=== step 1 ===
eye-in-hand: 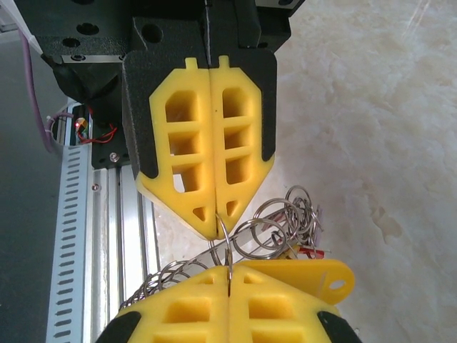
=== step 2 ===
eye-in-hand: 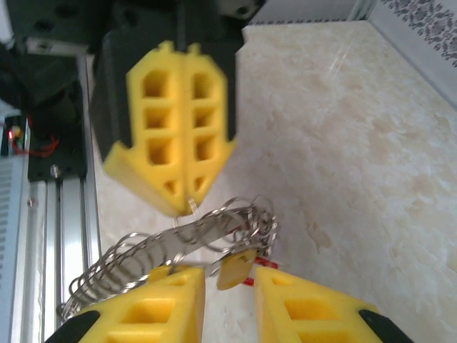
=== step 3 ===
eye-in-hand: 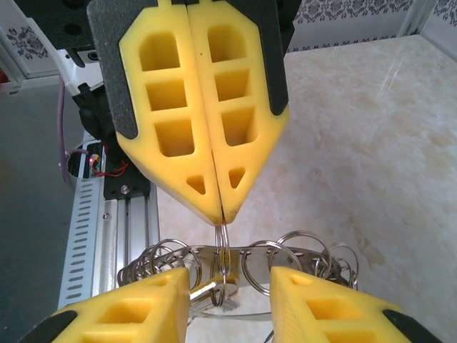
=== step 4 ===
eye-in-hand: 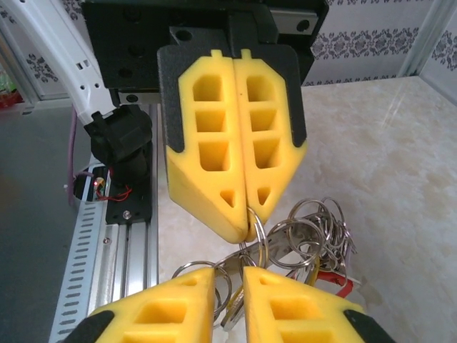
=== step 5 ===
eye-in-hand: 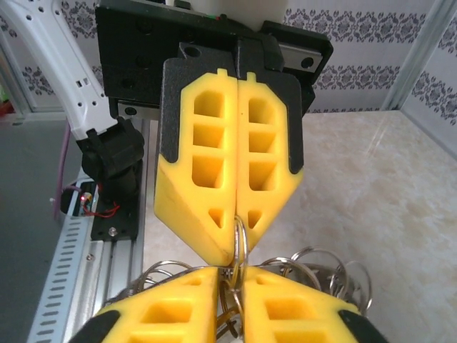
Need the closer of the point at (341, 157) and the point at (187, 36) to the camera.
The point at (187, 36).

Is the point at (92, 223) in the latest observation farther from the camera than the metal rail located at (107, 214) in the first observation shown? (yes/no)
Yes.

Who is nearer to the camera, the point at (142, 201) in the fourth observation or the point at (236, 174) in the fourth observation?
The point at (236, 174) in the fourth observation.

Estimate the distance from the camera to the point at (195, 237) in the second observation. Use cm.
About 12.4 centimeters.

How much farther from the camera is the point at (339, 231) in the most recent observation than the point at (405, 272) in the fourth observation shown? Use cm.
9.1 centimeters.

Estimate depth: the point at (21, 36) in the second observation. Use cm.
About 10.7 centimeters.

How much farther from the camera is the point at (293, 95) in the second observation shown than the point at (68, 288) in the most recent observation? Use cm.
15.8 centimeters.

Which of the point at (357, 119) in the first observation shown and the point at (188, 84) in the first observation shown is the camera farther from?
The point at (357, 119) in the first observation shown.

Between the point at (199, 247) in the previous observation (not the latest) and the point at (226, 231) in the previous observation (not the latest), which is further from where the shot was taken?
The point at (199, 247) in the previous observation (not the latest).

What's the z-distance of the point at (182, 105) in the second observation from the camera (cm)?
About 10.4 centimeters.

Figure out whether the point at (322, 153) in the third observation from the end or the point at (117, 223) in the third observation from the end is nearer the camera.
The point at (117, 223) in the third observation from the end.

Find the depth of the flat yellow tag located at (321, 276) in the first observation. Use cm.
About 9.7 centimeters.

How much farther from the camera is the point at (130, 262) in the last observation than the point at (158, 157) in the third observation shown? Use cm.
33.5 centimeters.

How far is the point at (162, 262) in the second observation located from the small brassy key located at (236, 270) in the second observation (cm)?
About 4.2 centimeters.

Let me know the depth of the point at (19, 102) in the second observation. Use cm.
About 32.3 centimeters.

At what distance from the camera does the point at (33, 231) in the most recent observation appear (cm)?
About 43.9 centimeters.

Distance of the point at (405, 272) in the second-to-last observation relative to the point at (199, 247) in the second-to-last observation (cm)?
About 29.4 centimeters.

